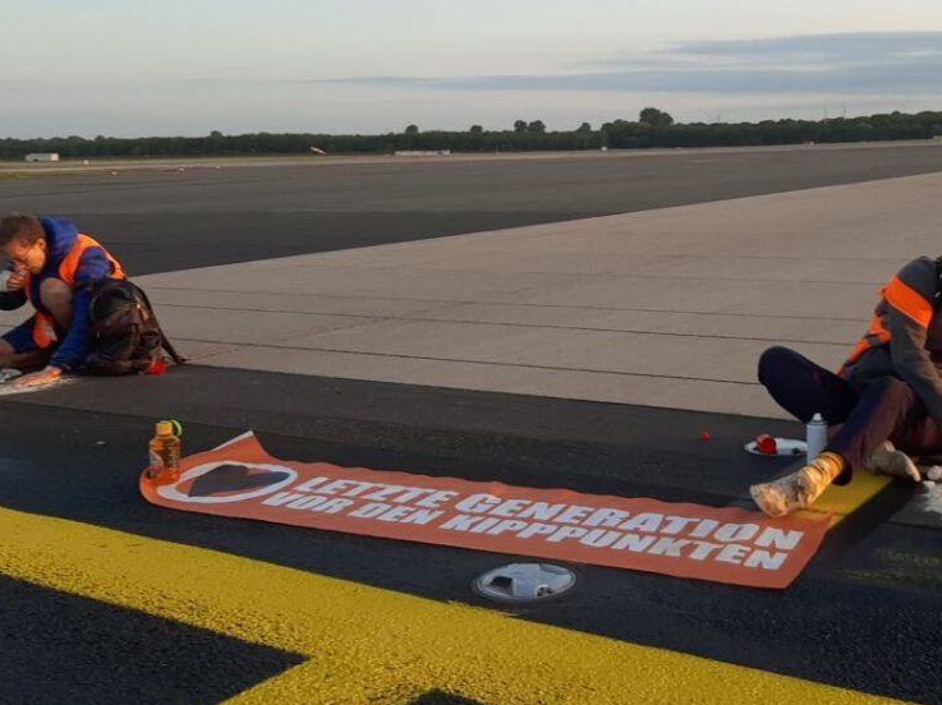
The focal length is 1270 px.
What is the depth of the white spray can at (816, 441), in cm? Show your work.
Endpoints: (814, 414), (812, 461)
Real span ~ 19.3 cm
Span in the image = sqrt((814 - 812)**2 + (461 - 414)**2) = 47 px
Depth = focal length * real span / span in the image = 1270 * 19.3 / 47 = 521.5 cm
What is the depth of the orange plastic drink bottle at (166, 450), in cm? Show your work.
Endpoints: (165, 420), (164, 480)
Real span ~ 25.3 cm
Span in the image = sqrt((165 - 164)**2 + (480 - 420)**2) = 60 px
Depth = focal length * real span / span in the image = 1270 * 25.3 / 60 = 535.5 cm
